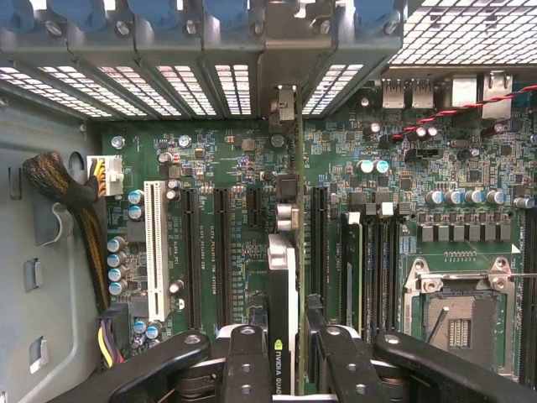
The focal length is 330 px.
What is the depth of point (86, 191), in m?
0.155
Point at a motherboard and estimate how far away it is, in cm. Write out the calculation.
Location: (416, 224)
Edge pixels: (105, 214), (523, 239)
Apparent size = √((523 - 105)² + (239 - 214)²) = 419 px
Real size ≈ 27.6 cm
Depth = focal length × real size / apparent size = 330 × 27.6 / 419 = 21.7 cm
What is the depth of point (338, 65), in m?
0.117
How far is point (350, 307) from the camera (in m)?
0.214
